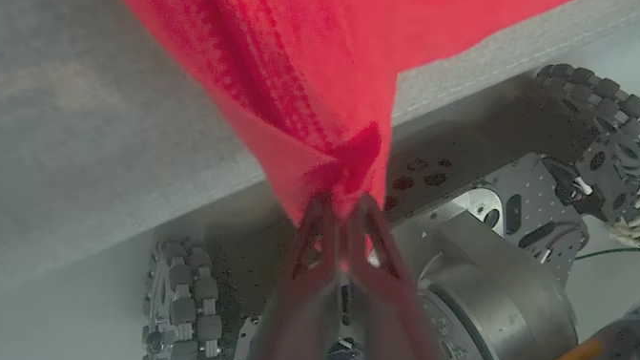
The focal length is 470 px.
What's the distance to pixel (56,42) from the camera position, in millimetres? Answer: roughly 95 mm
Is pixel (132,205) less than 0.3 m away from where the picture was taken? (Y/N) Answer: Y
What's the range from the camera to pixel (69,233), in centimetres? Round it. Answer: roughly 13 cm
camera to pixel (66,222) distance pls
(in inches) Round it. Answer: roughly 5 in
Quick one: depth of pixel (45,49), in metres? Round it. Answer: roughly 0.09 m
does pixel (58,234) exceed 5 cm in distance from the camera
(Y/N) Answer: Y
